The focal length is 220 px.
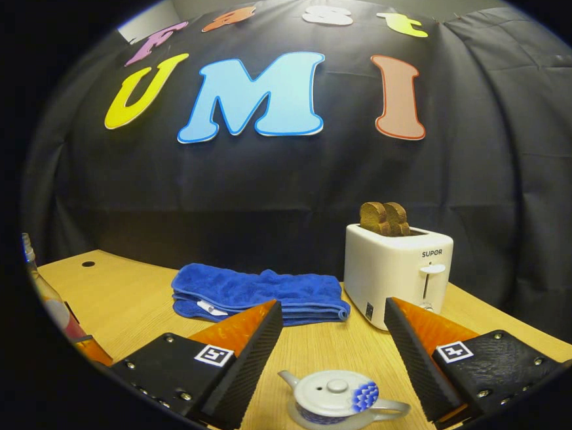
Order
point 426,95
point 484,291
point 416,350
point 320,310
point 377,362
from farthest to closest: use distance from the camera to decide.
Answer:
point 426,95 > point 484,291 > point 320,310 > point 377,362 > point 416,350

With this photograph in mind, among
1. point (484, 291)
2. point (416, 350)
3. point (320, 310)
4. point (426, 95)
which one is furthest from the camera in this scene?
point (426, 95)

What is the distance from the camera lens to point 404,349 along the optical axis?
78 mm

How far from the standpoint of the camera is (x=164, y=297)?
342 millimetres

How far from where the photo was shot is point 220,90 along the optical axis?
417mm

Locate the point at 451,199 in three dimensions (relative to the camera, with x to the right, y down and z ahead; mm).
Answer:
(429, -47, 427)

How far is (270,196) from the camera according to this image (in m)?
0.442

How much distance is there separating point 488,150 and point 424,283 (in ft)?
1.539

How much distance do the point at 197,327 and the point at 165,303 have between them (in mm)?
112

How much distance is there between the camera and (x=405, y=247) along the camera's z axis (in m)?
0.227

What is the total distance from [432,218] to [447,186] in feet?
0.366

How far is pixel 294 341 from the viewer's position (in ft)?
0.803

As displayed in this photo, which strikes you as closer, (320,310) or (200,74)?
(320,310)

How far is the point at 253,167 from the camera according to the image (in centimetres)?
43.4

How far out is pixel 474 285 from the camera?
0.374 meters

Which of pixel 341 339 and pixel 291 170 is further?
pixel 291 170

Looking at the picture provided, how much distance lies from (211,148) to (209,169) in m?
0.053

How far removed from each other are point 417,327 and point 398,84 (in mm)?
619

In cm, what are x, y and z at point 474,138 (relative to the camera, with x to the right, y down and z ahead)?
(49.7, -24.5, 36.6)

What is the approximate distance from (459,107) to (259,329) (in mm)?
726

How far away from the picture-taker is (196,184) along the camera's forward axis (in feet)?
1.456

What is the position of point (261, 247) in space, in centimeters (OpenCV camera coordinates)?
(-5.7, 8.1, 46.1)

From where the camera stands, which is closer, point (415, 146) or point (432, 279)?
point (432, 279)
